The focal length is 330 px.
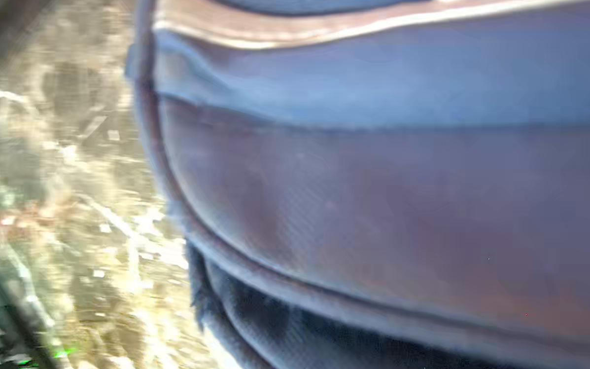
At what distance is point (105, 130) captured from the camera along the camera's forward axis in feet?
1.000

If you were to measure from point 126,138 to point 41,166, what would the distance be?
0.153m

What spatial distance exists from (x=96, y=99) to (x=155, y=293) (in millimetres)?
176

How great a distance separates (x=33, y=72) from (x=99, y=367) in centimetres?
30.3

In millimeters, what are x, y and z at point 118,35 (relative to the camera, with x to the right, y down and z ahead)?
(-153, -119, 297)

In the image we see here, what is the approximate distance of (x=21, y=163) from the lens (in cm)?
38.3

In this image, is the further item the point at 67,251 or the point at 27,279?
the point at 27,279

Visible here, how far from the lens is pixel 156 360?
0.265 meters

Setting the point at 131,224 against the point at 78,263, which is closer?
the point at 131,224

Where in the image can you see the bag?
[458,183]

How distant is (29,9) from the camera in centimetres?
11.6

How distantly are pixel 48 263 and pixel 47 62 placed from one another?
0.656 feet

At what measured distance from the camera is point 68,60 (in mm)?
336

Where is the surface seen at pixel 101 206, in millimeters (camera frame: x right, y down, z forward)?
(-180, 20, 305)

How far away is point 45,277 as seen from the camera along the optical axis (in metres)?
0.356

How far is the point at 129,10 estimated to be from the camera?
0.290 meters

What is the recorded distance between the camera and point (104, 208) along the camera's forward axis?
11.92 inches

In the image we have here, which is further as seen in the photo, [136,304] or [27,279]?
[27,279]
